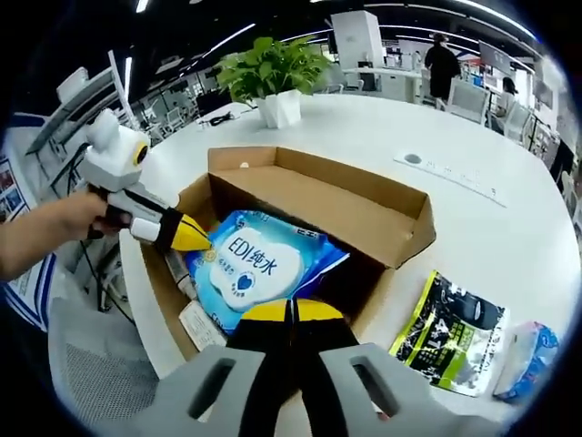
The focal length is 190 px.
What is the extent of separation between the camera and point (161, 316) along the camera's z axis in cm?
21.5

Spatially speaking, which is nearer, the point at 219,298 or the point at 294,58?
the point at 219,298

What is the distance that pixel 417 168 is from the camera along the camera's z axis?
329 mm

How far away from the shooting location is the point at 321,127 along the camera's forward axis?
553 millimetres

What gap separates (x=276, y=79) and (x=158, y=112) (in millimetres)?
6570

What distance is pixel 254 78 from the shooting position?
48.1 centimetres

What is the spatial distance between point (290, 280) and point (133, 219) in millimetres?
161

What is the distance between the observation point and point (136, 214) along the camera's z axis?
0.144 m

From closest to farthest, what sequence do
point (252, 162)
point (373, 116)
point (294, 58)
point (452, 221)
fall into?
point (452, 221) → point (252, 162) → point (294, 58) → point (373, 116)

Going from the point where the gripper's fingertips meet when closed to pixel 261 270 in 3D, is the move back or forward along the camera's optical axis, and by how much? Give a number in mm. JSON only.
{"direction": "forward", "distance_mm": 22}

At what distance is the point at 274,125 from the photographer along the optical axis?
2.032 ft

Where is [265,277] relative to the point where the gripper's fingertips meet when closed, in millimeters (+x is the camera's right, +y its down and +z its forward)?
(-32, -7, 17)

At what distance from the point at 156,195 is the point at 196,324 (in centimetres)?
52.6

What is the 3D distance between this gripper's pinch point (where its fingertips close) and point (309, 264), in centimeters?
2.2

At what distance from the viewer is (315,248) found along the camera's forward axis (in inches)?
5.66

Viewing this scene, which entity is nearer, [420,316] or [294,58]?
[420,316]

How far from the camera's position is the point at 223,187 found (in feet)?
0.898

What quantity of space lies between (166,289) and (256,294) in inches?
5.22

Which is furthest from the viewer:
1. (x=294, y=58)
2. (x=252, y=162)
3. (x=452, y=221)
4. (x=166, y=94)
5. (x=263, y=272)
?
(x=166, y=94)

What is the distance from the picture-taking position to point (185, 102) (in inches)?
190.83

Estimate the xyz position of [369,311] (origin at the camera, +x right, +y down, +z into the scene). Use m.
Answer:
(0.050, 0.063, 0.106)

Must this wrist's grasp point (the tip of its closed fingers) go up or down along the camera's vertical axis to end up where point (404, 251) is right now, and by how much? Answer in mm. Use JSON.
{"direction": "up", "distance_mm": 25}

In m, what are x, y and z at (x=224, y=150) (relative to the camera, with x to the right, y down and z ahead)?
(-0.117, -0.112, 0.303)

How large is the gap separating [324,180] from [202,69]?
23.470 ft

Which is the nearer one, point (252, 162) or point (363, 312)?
point (363, 312)

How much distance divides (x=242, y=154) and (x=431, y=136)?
20.62 inches

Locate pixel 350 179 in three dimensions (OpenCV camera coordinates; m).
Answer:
(0.093, -0.057, 0.291)
